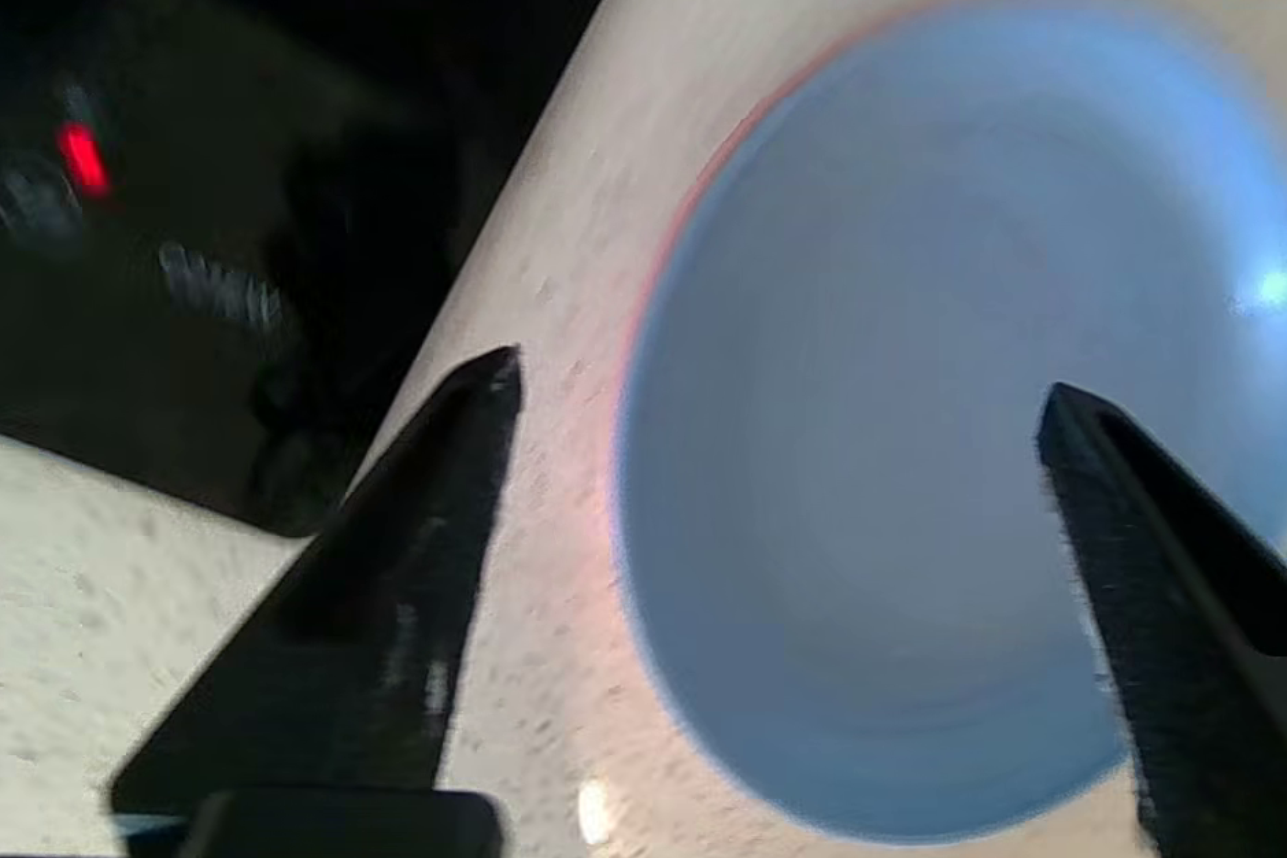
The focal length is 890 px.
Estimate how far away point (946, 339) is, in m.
0.240
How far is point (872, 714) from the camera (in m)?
0.243
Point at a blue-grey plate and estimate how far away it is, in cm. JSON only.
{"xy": [969, 402], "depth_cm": 24.7}
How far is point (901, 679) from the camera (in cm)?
25.2
